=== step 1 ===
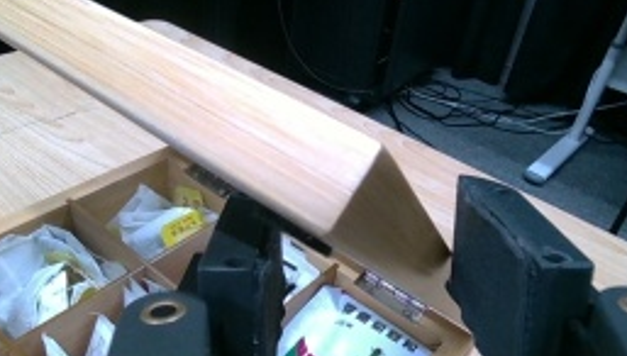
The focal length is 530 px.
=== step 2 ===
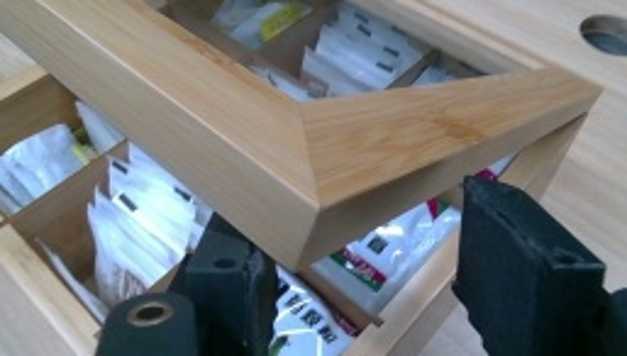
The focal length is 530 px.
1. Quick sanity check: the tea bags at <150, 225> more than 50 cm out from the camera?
no
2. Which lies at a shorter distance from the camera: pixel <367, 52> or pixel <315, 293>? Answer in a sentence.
Pixel <315, 293> is in front.
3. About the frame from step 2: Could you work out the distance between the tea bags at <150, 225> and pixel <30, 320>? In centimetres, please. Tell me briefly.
Roughly 10.3 cm in a straight line.
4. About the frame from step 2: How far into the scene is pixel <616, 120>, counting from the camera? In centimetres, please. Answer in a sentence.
Its depth is about 34.3 cm.
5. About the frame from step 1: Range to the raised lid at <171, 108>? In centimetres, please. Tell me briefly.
Roughly 7.9 cm from the viewpoint.
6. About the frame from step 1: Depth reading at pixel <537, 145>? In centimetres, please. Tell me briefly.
About 198.8 cm.
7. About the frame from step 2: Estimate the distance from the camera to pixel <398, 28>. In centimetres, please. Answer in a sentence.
I'd say 29.1 cm.
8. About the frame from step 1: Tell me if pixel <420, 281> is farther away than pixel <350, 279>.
no
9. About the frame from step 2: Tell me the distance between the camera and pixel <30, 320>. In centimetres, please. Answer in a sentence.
The depth is 27.0 cm.
